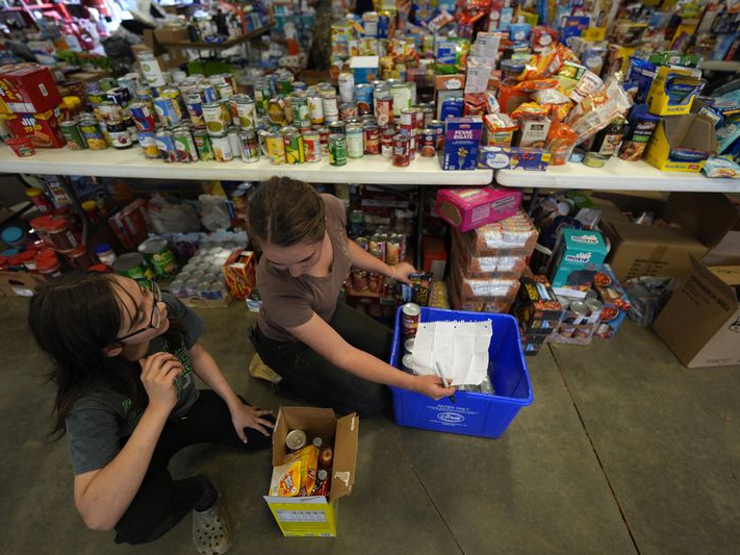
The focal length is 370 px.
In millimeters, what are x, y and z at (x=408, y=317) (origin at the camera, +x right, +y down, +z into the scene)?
(169, 173, 1617)

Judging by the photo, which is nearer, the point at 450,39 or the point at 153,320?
the point at 153,320

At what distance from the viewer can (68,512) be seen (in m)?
1.48

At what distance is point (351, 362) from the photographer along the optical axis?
1232 millimetres

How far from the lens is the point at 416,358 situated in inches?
58.8

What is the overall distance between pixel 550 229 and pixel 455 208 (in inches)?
30.6

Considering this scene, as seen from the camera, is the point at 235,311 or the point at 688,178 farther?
the point at 235,311

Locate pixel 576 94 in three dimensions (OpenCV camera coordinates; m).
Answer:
(0.94, -0.84, 1.69)

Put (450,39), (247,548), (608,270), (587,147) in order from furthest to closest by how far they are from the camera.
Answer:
(450,39)
(608,270)
(587,147)
(247,548)

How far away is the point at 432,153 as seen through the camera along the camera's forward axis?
5.92ft

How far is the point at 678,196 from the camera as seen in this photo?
7.88 feet

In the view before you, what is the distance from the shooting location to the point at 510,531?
1398 mm

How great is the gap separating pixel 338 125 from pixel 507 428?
1.62 meters

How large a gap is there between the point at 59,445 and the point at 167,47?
423 centimetres

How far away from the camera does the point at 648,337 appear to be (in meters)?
2.10

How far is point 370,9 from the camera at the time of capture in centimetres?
416

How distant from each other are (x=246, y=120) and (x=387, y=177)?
0.76 m

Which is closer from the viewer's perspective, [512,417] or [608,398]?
[512,417]

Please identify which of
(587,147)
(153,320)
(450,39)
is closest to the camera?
(153,320)

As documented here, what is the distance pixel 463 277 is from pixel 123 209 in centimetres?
241

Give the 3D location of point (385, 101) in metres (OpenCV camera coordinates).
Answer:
(0.07, -0.84, 1.76)

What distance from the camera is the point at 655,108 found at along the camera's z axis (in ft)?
5.54

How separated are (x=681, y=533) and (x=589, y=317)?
0.93 m
